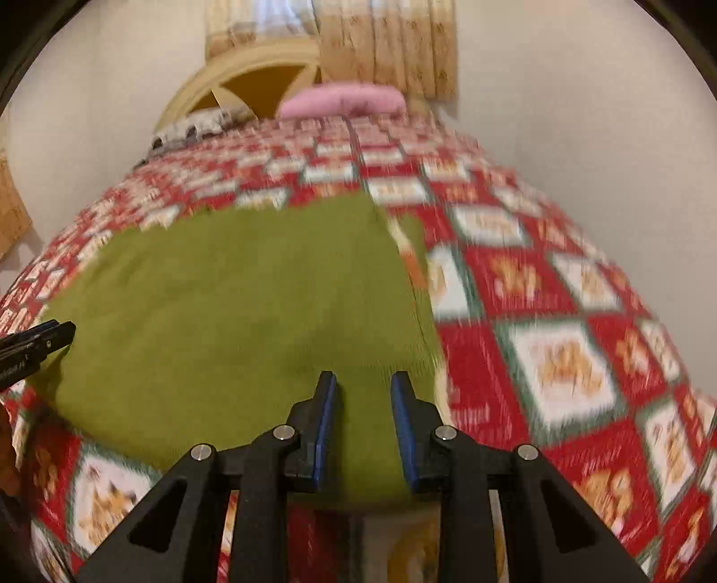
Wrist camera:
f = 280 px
### Does the camera see pixel (275,121) at a greater distance than pixel (373,351)? Return a boolean.
true

### depth from camera for pixel (358,515)
Use m.
From the viewpoint of this photo, pixel (358,515) is 0.093 m away.

### How far is pixel (373,351) away from pixel (249,514) (m)?
The actual distance between pixel (373,351) and pixel (249,514) is close to 0.104 m.

### From the viewpoint of this shot, is pixel (284,284) under 0.074 m away? Return a boolean.
false

### Between pixel (249,514) and pixel (468,116), which is further from where the shot was taken?
Between pixel (468,116) and pixel (249,514), the one lying at greater depth is pixel (468,116).

